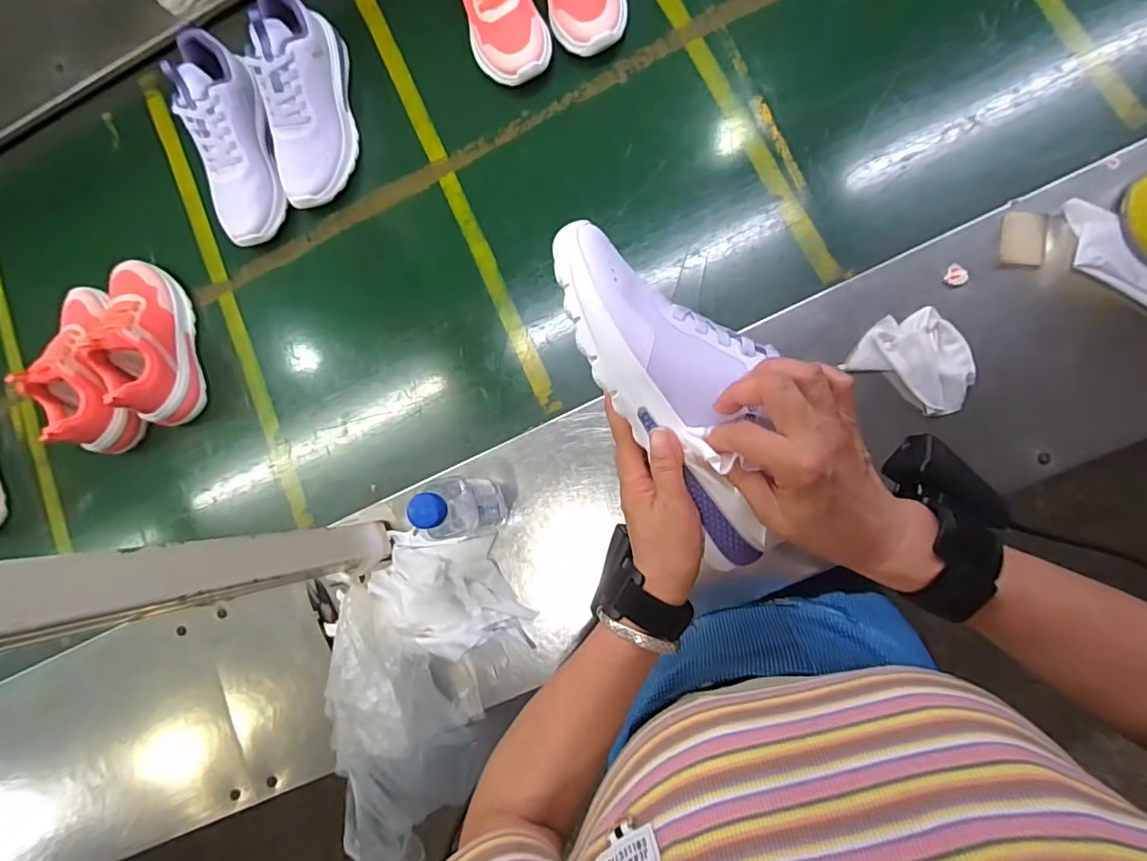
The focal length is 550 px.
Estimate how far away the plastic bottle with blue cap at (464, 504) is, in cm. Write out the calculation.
Edge pixels: (405, 514), (511, 501)
Real size across the view ≈ 11.0 cm
Apparent size = √((511 − 405)² + (514 − 501)²) = 107 px
Distance from the camera = focal length × real size / apparent size = 550 × 11.0 / 107 = 56.5 cm
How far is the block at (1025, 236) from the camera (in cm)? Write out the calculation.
Edge pixels: (1023, 210), (1023, 267)
Real size across the view ≈ 5.9 cm
Apparent size = 267 − 210 = 57 px
Distance from the camera = focal length × real size / apparent size = 550 × 5.9 / 57 = 56.9 cm
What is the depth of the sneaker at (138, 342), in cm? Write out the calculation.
Edge pixels: (145, 261), (145, 421)
Real size across the view ≈ 21.0 cm
Apparent size = 421 − 261 = 160 px
Distance from the camera = focal length × real size / apparent size = 550 × 21.0 / 160 = 72.2 cm
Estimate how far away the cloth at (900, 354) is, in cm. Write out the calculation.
Edge pixels: (870, 328), (972, 385)
Real size across the view ≈ 12.1 cm
Apparent size = √((972 − 870)² + (385 − 328)²) = 117 px
Distance from the camera = focal length × real size / apparent size = 550 × 12.1 / 117 = 56.9 cm
